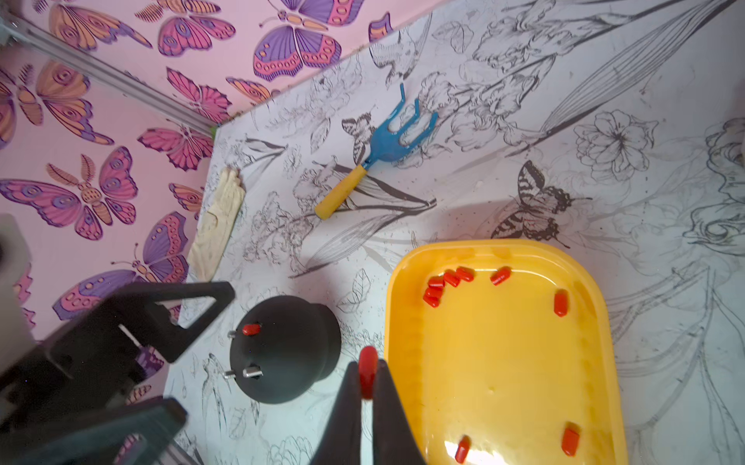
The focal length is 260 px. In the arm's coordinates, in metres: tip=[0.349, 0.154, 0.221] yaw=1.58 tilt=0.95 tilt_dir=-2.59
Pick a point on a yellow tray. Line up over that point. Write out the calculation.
Yellow tray: pixel (503, 363)
Going straight down, the gripper lands at: (492, 340)
Gap right in the picture ~ 0.008 m
Gap up in the picture ~ -0.018 m
Picture right, in the arm's axes = (cos(yaw), sin(yaw)) = (cos(1.58), sin(1.58)) = (-0.009, 1.000)
Picture up, in the arm's axes = (-sin(yaw), cos(yaw)) = (-1.000, -0.009)
Move = gap right * picture right + gap up * picture up = 0.008 * (-0.009, 1.000) + (-0.018) * (-1.000, -0.009) = (0.018, 0.008) m
Target = tip + move = (0.349, 0.154) + (0.018, 0.008) = (0.367, 0.162) m
Length of the move = sqrt(0.018**2 + 0.008**2) = 0.01970 m
Lined up already (within 0.02 m)? 0.01970 < 0.02, so yes
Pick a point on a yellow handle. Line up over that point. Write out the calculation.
Yellow handle: pixel (342, 192)
Going straight down, the gripper lands at: (492, 340)
Gap right in the picture ~ -0.180 m
Gap up in the picture ~ 0.186 m
Picture right, in the arm's axes = (cos(yaw), sin(yaw)) = (cos(1.58), sin(1.58)) = (-0.009, 1.000)
Picture up, in the arm's axes = (-sin(yaw), cos(yaw)) = (-1.000, -0.009)
Move = gap right * picture right + gap up * picture up = -0.180 * (-0.009, 1.000) + 0.186 * (-1.000, -0.009) = (-0.184, -0.182) m
Target = tip + move = (0.349, 0.154) + (-0.184, -0.182) = (0.165, -0.028) m
Length of the move = sqrt((-0.184)**2 + (-0.182)**2) = 0.259 m
Lined up already (within 0.02 m)? 0.259 >= 0.02, so no
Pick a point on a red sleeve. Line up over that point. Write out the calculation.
Red sleeve: pixel (252, 329)
Going straight down, the gripper lands at: (492, 340)
Gap right in the picture ~ -0.219 m
Gap up in the picture ~ 0.006 m
Picture right, in the arm's axes = (cos(yaw), sin(yaw)) = (cos(1.58), sin(1.58)) = (-0.009, 1.000)
Picture up, in the arm's axes = (-sin(yaw), cos(yaw)) = (-1.000, -0.009)
Move = gap right * picture right + gap up * picture up = -0.219 * (-0.009, 1.000) + 0.006 * (-1.000, -0.009) = (-0.004, -0.219) m
Target = tip + move = (0.349, 0.154) + (-0.004, -0.219) = (0.345, -0.065) m
Length of the move = sqrt((-0.004)**2 + (-0.219)**2) = 0.219 m
Lined up already (within 0.02 m)? 0.219 >= 0.02, so no
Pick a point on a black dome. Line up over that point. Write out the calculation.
Black dome: pixel (281, 350)
Going straight down, the gripper lands at: (492, 340)
Gap right in the picture ~ -0.194 m
Gap up in the picture ~ -0.014 m
Picture right, in the arm's axes = (cos(yaw), sin(yaw)) = (cos(1.58), sin(1.58)) = (-0.009, 1.000)
Picture up, in the arm's axes = (-sin(yaw), cos(yaw)) = (-1.000, -0.009)
Move = gap right * picture right + gap up * picture up = -0.194 * (-0.009, 1.000) + (-0.014) * (-1.000, -0.009) = (0.016, -0.194) m
Target = tip + move = (0.349, 0.154) + (0.016, -0.194) = (0.365, -0.040) m
Length of the move = sqrt(0.016**2 + (-0.194)**2) = 0.195 m
Lined up already (within 0.02 m)? 0.195 >= 0.02, so no
